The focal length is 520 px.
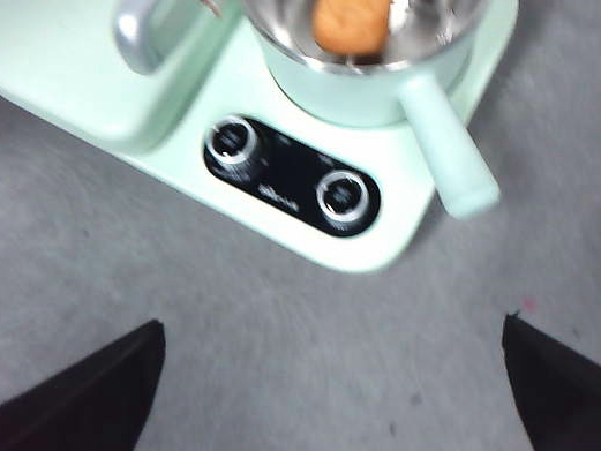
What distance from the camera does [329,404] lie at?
381mm

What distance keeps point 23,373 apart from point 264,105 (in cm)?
27.3

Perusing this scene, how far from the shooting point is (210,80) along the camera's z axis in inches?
15.16

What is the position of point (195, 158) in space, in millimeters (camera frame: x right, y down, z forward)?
(-74, -48, 374)

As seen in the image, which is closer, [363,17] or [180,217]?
[363,17]

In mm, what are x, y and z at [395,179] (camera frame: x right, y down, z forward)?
(65, -32, 353)

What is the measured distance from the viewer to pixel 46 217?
1.436 ft

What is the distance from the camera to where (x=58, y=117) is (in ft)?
1.203

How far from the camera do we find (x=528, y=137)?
40.3 centimetres

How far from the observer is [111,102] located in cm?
35.5

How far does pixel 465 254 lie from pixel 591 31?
217mm

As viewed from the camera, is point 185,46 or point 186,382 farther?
point 186,382

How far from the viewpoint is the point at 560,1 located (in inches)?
16.64

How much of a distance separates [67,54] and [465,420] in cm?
37.6

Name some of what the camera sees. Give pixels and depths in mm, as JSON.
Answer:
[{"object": "steamer", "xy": [353, 95], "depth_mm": 308}]

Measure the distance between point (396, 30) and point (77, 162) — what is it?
11.10 inches

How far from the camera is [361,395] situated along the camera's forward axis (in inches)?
14.94
